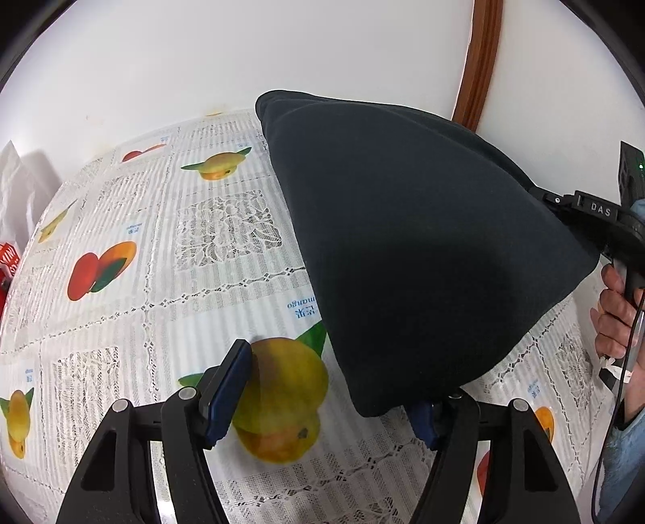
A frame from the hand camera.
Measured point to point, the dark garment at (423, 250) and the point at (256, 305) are 93 mm apart.
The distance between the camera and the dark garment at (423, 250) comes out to 89 mm.
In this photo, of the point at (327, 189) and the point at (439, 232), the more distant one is the point at (327, 189).
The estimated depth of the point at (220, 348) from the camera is 120 mm.
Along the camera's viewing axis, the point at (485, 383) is 113 mm out.
